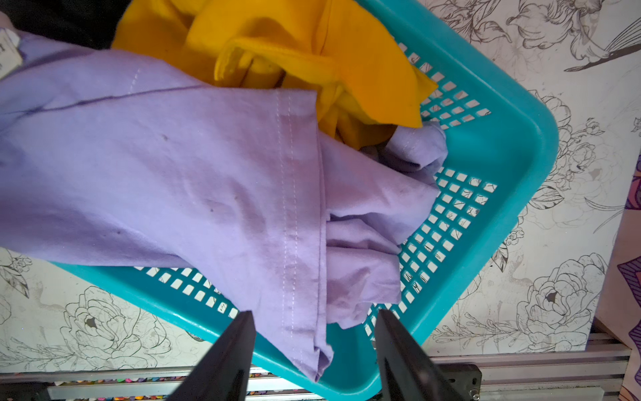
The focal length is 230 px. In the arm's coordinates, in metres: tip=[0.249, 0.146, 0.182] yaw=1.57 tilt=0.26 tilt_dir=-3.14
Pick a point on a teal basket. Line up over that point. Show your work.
Teal basket: pixel (501, 132)
Where the gripper would land: (316, 271)
Error right in the picture: about 0.135 m
Error up in the picture: about 0.080 m
Picture right, in the arm's axes = (cos(yaw), sin(yaw)) = (cos(1.57), sin(1.57)) = (0.001, 1.000)
Picture up, in the arm's axes = (-sin(yaw), cos(yaw)) = (-1.000, 0.001)
Move = error right * picture right + error up * picture up = 0.135 * (0.001, 1.000) + 0.080 * (-1.000, 0.001) = (-0.080, 0.135) m
New position = tip + move = (0.249, 0.146) + (-0.080, 0.135) = (0.169, 0.281) m
Distance to move = sqrt((-0.080)^2 + 0.135^2) = 0.157 m
Lined up to begin with (within 0.02 m)? 0.157 >= 0.02, so no
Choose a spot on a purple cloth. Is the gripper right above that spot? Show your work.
Purple cloth: pixel (154, 169)
Where the gripper would land: (316, 271)
Error right in the picture: about -0.091 m
Error up in the picture: about 0.057 m
Picture right, in the arm's axes = (cos(yaw), sin(yaw)) = (cos(1.57), sin(1.57)) = (0.001, 1.000)
Picture up, in the arm's axes = (-sin(yaw), cos(yaw)) = (-1.000, 0.001)
Move = error right * picture right + error up * picture up = -0.091 * (0.001, 1.000) + 0.057 * (-1.000, 0.001) = (-0.057, -0.091) m
New position = tip + move = (0.249, 0.146) + (-0.057, -0.091) = (0.192, 0.055) m
Distance to move = sqrt((-0.057)^2 + (-0.091)^2) = 0.107 m
Lined up (within 0.02 m)? 0.107 >= 0.02, so no
